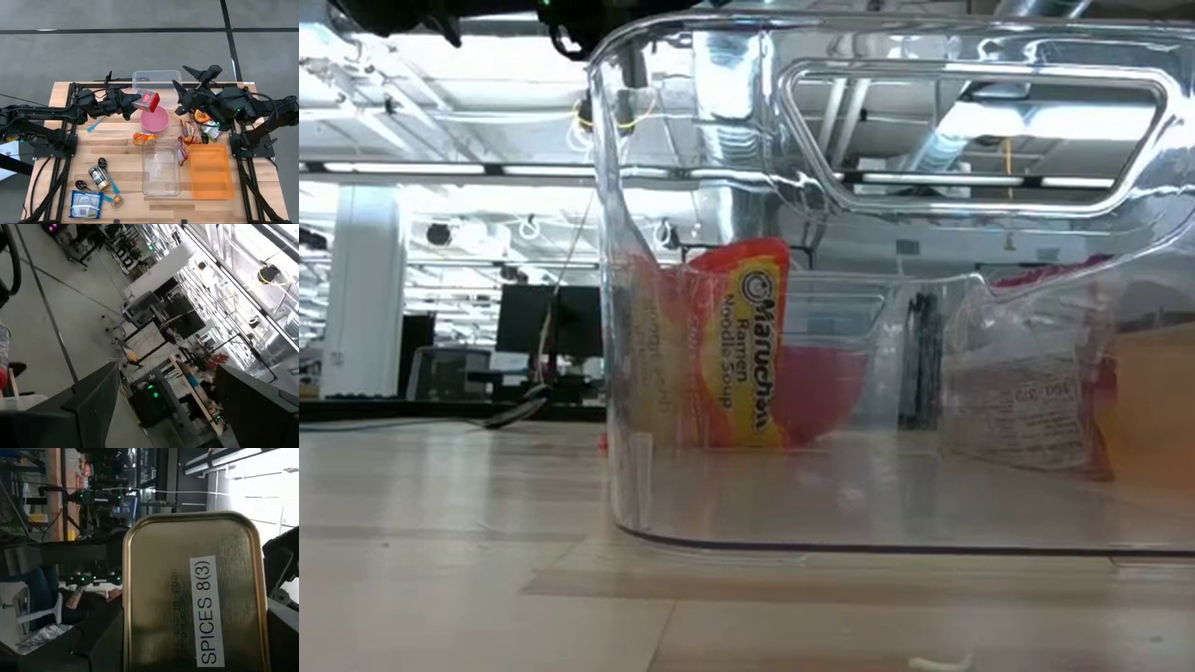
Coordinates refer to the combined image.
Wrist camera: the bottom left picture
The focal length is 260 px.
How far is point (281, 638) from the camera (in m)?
0.08
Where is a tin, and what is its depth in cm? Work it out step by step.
Position in the image: (195, 608)
Edge pixels: (125, 606), (265, 606)
Size in pixels = 265 - 125 = 140 px
Actual size: about 4.8 cm
Depth = focal length * actual size / size in pixels = 260 * 4.8 / 140 = 8.9 cm
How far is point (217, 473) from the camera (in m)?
4.97
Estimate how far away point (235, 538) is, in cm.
9.2
